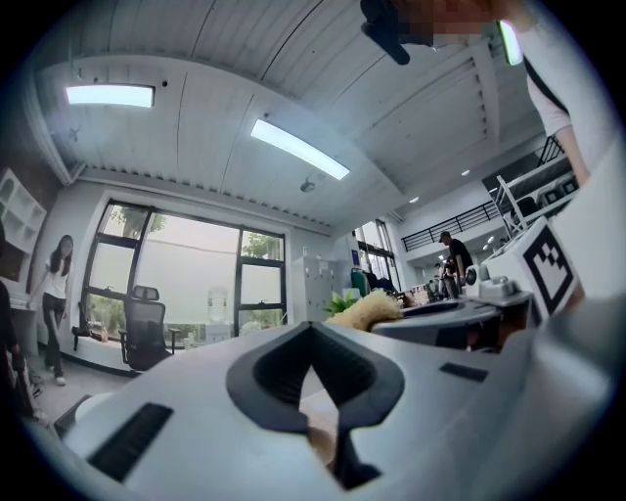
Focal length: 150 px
the point at [242, 156] depth (meters) = 1.67
depth reading for the point at [263, 125] (meters) = 1.04
which nearer the point at [212, 193] vs the point at [270, 236] = point at [212, 193]
the point at [391, 262] z-depth (meters) = 6.56
the point at [270, 236]–the point at [242, 156] distance (meters) = 1.73
the point at [294, 274] z distance from camera (meters) = 2.63
the point at [312, 243] z-depth (meters) = 3.41
